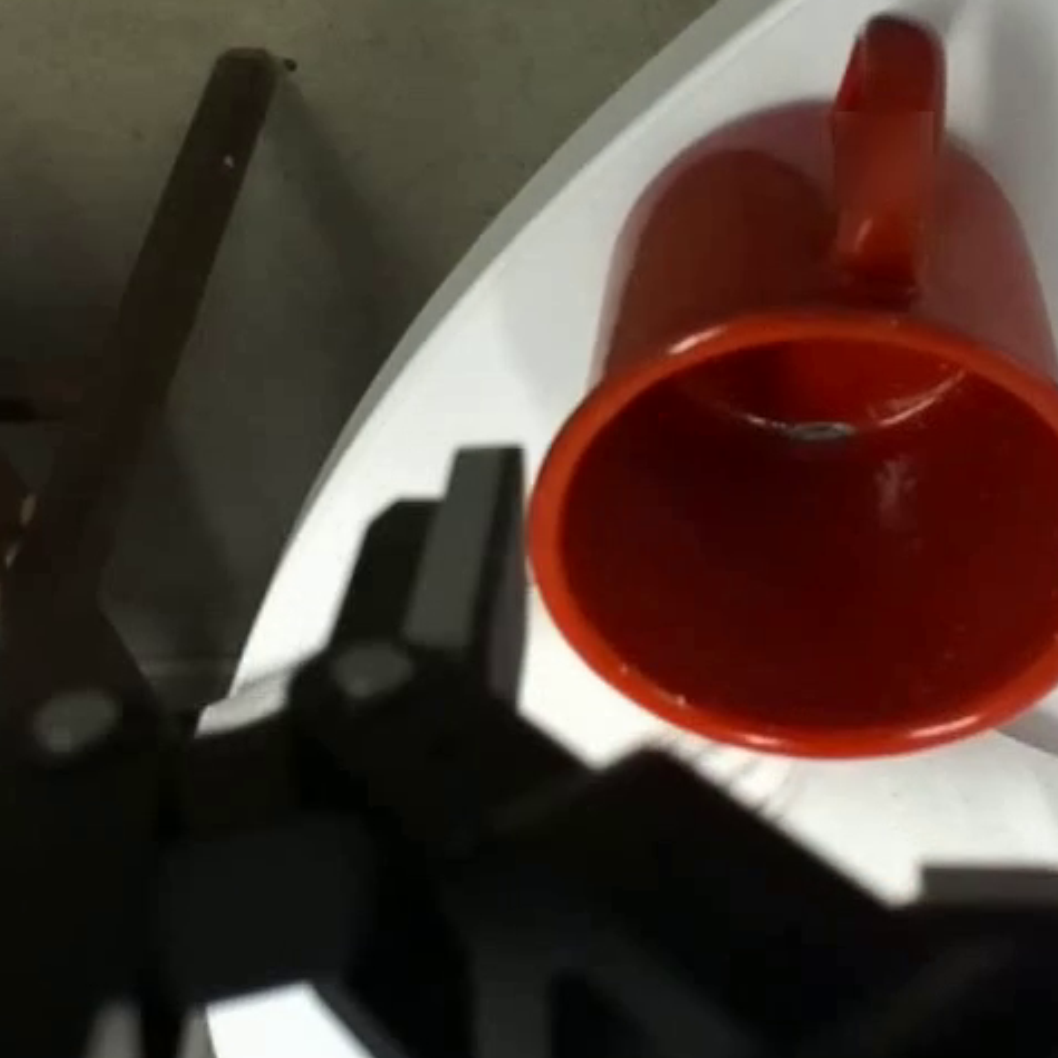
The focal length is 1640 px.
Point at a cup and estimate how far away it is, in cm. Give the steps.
Pixel: (831, 510)
Edge pixels: (677, 161), (917, 746)
Size in pixels = √((917 − 677)² + (746 − 161)²) = 632 px
Physical size ≈ 11.0 cm
Depth = focal length × physical size ÷ size in pixels = 1640 × 11.0 ÷ 632 = 28.5 cm
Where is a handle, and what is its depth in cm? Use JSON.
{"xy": [891, 92], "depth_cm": 24.3}
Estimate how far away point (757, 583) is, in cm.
30.2
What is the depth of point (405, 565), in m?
0.134
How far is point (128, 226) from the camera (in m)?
1.241
